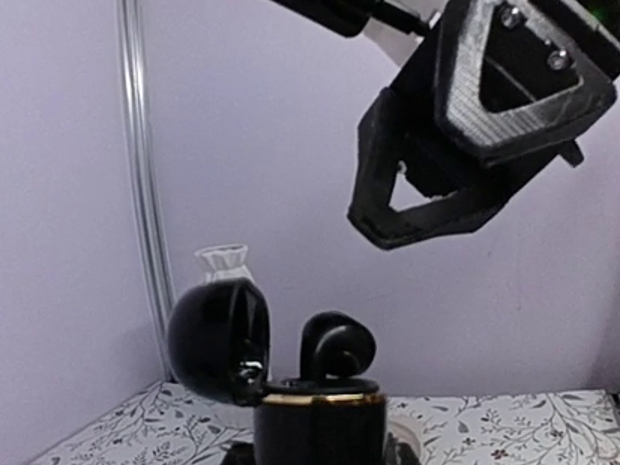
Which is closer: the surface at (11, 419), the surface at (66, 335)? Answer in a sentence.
The surface at (11, 419) is closer.
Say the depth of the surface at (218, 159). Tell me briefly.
Maybe 31.1 inches.
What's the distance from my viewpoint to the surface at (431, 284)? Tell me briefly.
Estimated at 27.6 inches.
